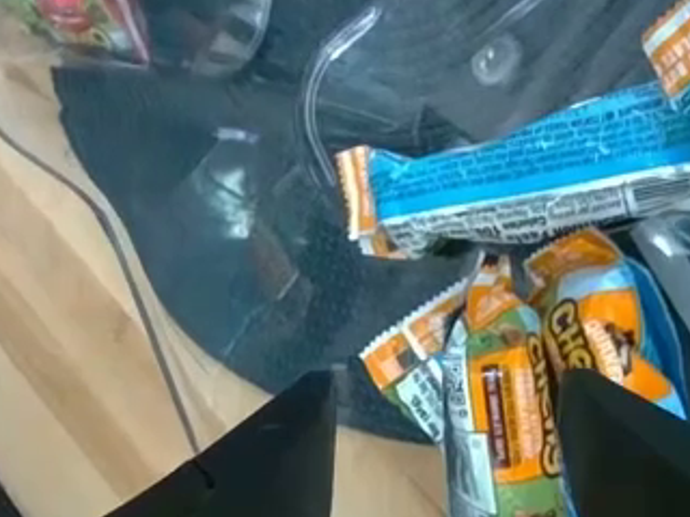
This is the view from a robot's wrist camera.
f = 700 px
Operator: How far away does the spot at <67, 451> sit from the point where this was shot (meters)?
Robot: 0.336m.
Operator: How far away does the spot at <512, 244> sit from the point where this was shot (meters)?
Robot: 0.180m.
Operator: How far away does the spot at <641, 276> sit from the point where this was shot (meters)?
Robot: 0.166m.
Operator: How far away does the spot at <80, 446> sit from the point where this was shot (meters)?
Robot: 0.331m.
